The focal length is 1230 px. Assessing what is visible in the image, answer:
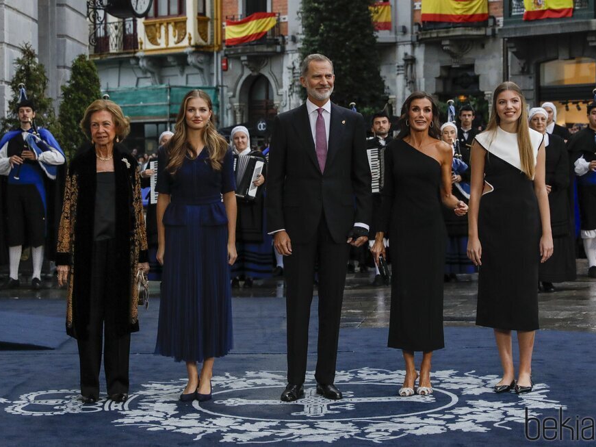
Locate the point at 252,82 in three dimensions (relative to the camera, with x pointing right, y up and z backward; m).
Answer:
(-1.57, 4.82, -41.98)

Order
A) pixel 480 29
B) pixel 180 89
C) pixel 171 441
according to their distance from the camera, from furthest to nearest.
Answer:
pixel 180 89 → pixel 480 29 → pixel 171 441

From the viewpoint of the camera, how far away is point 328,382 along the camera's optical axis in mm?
7553

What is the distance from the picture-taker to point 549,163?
1275 centimetres

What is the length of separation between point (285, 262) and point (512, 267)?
4.76ft

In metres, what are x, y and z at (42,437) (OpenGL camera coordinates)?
(-1.35, -1.12, -6.47)

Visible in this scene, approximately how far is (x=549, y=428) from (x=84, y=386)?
287 cm

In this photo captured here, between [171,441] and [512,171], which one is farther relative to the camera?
[512,171]

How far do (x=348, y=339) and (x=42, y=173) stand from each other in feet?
20.4

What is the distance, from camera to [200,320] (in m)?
7.63

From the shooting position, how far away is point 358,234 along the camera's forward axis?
7.62 metres

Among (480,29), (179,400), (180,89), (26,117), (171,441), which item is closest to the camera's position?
(171,441)

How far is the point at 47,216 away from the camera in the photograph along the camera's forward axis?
15.2 m

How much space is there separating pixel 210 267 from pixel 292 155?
0.86 m

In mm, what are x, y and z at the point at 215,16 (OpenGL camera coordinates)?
(-2864, 7173, -42526)

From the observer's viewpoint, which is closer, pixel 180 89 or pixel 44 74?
pixel 44 74

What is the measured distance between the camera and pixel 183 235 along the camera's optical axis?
7690 mm

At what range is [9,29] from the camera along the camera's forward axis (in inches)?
673

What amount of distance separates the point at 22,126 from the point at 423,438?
9.71 m

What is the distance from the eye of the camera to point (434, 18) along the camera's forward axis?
118 ft

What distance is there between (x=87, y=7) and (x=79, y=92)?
298cm

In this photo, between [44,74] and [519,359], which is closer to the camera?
[519,359]

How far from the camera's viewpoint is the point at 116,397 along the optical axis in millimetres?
7541
